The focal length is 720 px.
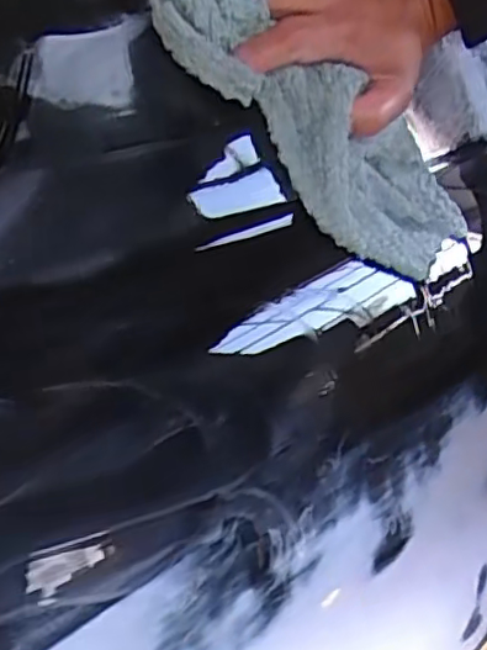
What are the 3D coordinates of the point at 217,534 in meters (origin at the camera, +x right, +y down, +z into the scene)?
(-0.012, 0.094, 0.319)

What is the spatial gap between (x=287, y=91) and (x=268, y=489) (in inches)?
8.08

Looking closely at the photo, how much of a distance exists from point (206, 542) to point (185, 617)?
0.111 feet

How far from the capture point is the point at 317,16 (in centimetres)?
37.5

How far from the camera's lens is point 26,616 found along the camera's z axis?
259 millimetres

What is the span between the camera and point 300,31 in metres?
0.366

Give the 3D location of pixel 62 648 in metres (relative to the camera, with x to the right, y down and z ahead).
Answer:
(-0.069, 0.123, 0.269)

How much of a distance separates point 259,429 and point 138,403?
0.067 m

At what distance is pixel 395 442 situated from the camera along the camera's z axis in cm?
41.4

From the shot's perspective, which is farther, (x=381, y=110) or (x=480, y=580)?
(x=480, y=580)

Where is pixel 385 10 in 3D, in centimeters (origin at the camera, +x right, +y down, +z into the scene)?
(7.8, -17.2, 39.7)

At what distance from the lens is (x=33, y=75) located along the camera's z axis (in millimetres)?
338

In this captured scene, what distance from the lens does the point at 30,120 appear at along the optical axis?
0.318 m

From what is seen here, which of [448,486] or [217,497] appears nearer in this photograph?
[217,497]

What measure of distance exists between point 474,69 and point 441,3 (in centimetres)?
13.1

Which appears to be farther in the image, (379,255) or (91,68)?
(379,255)

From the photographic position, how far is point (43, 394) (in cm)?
28.0

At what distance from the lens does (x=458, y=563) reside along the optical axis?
501 millimetres

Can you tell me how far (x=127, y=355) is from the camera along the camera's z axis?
31.0 centimetres

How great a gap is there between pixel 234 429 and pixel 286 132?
0.165m

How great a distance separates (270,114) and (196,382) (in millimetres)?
155

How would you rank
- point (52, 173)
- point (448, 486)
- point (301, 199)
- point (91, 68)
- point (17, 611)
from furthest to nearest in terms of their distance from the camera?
point (448, 486)
point (301, 199)
point (91, 68)
point (52, 173)
point (17, 611)

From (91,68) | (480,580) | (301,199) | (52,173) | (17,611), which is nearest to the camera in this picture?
(17,611)
